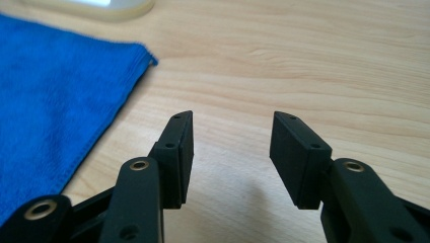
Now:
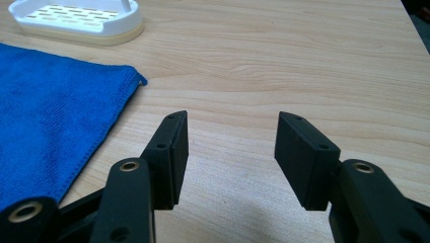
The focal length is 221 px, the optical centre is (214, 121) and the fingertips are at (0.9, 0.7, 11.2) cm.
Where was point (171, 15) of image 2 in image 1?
out of view
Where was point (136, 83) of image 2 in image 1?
[146, 63]
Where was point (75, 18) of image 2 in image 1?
out of view
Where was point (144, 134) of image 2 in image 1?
[155, 118]
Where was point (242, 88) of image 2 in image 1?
[261, 74]
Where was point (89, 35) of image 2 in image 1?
[95, 9]
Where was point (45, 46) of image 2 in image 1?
[46, 17]
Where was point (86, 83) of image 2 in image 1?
[92, 61]
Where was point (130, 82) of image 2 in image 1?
[140, 62]
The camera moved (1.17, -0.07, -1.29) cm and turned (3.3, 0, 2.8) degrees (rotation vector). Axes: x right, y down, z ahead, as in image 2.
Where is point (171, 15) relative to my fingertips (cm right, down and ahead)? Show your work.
In image 1: out of view, so can't triangulate
Depth ≈ 28.7 cm
Right of the camera = (x − centre x) × depth / focal length = (171 − 214) × 28.7 / 221 = -5.6 cm
Down from the camera = (y − centre y) × depth / focal length = (15 − 121) × 28.7 / 221 = -13.8 cm
From the fingertips = (right, down, depth) − fingertips = (-5.6, -13.8, 28.7) − (0.9, 0.7, 11.2) = (-6.5, -14.5, 17.5) cm
Is that point where the fingertips would close? no
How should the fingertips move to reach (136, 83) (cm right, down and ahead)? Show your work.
In image 1: (146, 63)
Lens distortion: small
Without the rotation = (146, 63) rotated by (-3.3, 0, -2.8) degrees = (144, 80)
Disparity in x = 144 − 136 = 8 px, too small to triangulate
Depth ≈ 18.7 cm
Right of the camera = (x − centre x) × depth / focal length = (136 − 214) × 18.7 / 221 = -6.6 cm
Down from the camera = (y − centre y) × depth / focal length = (83 − 121) × 18.7 / 221 = -3.2 cm
From the fingertips = (right, down, depth) − fingertips = (-6.6, -3.2, 18.7) − (0.9, 0.7, 11.2) = (-7.5, -3.9, 7.5) cm
Is that point where the fingertips would close? no
